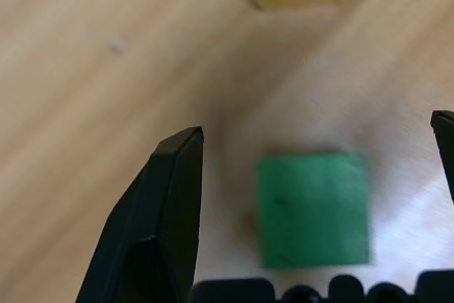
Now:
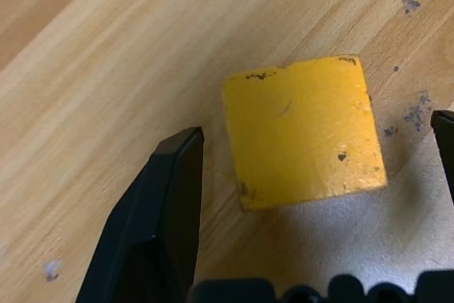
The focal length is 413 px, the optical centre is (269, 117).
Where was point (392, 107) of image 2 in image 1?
out of view
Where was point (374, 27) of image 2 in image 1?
out of view
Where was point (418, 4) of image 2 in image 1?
out of view
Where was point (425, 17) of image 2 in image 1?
out of view
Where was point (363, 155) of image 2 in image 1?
out of view
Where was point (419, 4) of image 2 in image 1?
out of view
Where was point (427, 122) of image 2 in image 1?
out of view
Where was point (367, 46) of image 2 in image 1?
out of view
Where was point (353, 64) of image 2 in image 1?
out of view
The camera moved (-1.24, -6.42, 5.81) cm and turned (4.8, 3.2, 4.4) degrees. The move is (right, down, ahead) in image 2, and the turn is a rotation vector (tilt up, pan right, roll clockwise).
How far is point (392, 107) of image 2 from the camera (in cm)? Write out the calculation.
In image 1: out of view, so can't triangulate
Estimated depth ≈ 14.9 cm
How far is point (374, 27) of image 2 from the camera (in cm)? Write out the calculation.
In image 1: out of view, so can't triangulate
Estimated depth ≈ 15.6 cm
